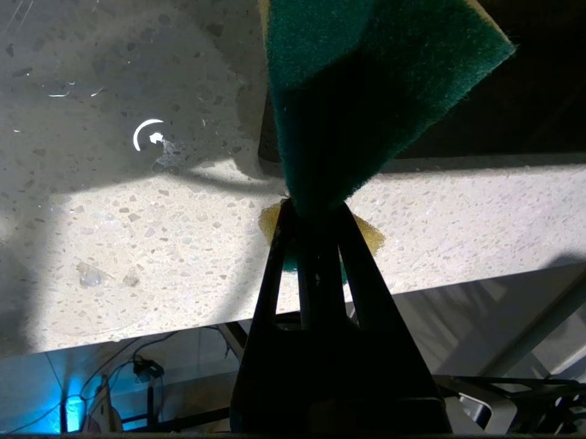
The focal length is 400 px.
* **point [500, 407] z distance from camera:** 0.474 metres
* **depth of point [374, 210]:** 0.199 metres
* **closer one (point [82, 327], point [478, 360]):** Point [82, 327]
